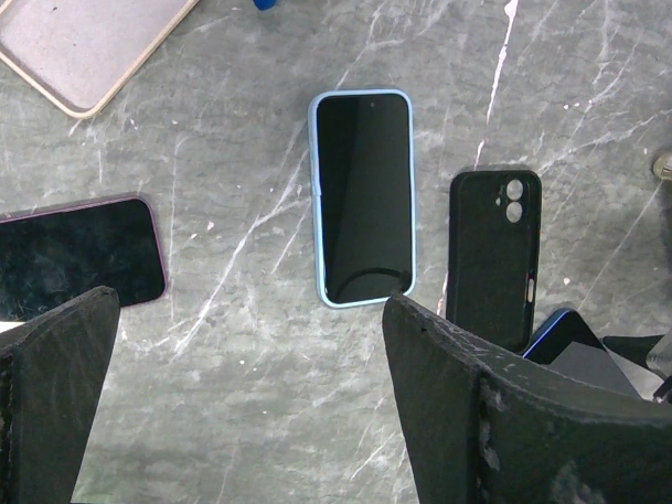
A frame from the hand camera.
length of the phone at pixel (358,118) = 0.15 m.
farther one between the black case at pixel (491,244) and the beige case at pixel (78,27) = The black case.
